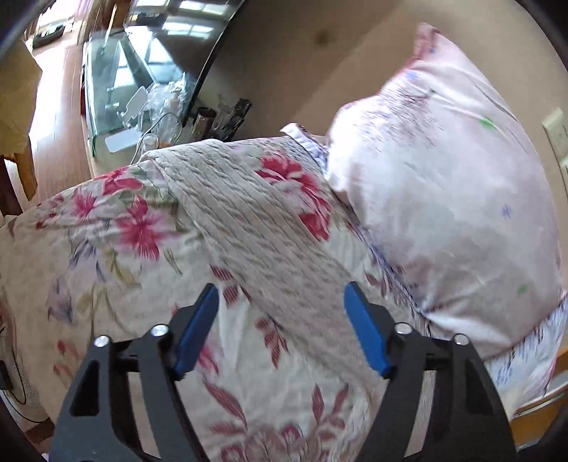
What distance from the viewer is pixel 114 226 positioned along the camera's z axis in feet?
0.437

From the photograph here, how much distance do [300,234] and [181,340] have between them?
0.187 m

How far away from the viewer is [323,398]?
166mm

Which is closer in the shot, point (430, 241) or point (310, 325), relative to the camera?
point (310, 325)

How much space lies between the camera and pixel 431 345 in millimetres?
62

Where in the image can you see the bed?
(88, 256)

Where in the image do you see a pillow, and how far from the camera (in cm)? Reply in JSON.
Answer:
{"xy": [443, 185], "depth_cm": 21.1}

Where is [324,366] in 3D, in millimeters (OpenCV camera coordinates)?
(41, 133, 184)

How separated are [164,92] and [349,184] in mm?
545

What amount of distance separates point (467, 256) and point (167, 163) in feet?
1.197

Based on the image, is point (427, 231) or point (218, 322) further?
point (427, 231)

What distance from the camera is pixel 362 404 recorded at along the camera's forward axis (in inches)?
6.98

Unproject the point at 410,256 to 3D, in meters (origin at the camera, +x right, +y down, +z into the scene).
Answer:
(0.179, 0.033, 0.267)

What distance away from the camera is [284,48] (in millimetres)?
436

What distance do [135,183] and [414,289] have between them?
1.312 feet

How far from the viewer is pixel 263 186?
0.790 ft

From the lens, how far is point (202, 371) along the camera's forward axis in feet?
0.420

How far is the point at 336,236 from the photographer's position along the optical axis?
0.909ft
